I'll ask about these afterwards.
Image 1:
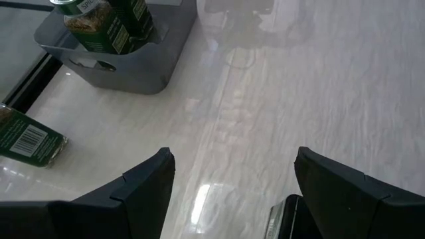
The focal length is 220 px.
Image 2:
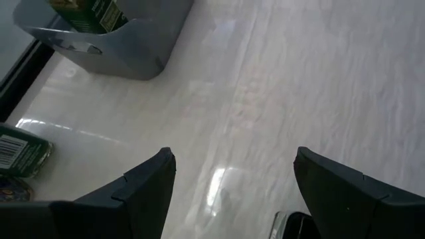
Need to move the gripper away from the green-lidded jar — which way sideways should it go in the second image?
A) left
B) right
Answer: B
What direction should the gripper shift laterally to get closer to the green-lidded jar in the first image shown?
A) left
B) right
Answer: A
